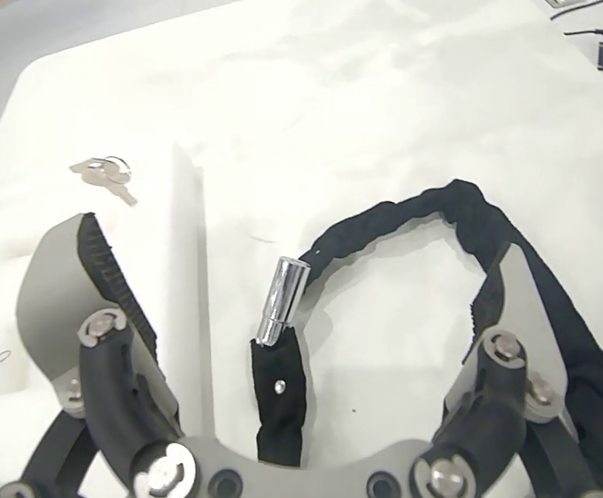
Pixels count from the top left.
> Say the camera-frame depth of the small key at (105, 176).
0.233 m.
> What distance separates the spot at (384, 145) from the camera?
0.296 m.
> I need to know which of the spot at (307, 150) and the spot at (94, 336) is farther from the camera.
The spot at (307, 150).
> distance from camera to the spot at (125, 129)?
0.362 m.
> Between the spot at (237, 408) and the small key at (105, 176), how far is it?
0.164 m.
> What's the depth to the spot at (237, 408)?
0.222 m.
